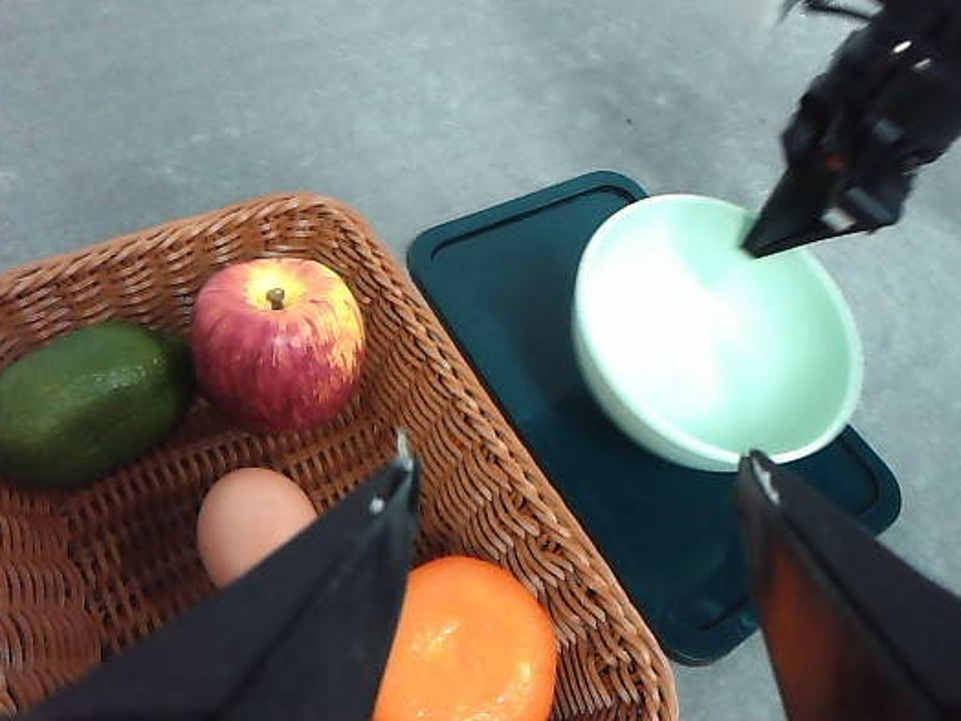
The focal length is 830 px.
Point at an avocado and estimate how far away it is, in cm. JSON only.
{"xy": [83, 404], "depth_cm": 32.4}
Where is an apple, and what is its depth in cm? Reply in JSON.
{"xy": [276, 318], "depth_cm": 34.2}
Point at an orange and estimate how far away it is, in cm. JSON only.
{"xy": [472, 657], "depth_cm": 28.8}
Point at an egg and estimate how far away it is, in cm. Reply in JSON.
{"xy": [255, 509], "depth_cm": 32.3}
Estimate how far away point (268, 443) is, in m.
0.381
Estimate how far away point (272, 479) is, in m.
0.338
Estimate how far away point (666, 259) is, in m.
0.458
